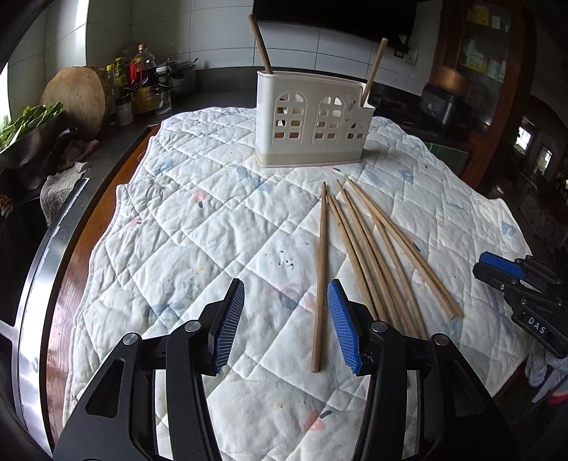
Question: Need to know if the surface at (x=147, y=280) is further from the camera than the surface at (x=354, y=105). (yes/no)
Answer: no

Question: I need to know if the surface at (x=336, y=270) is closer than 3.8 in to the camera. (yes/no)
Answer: no

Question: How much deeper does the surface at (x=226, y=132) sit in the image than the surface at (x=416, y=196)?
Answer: about 4.0 in

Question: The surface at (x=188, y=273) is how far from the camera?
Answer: about 7.4 in

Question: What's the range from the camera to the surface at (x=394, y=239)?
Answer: about 9.5 in

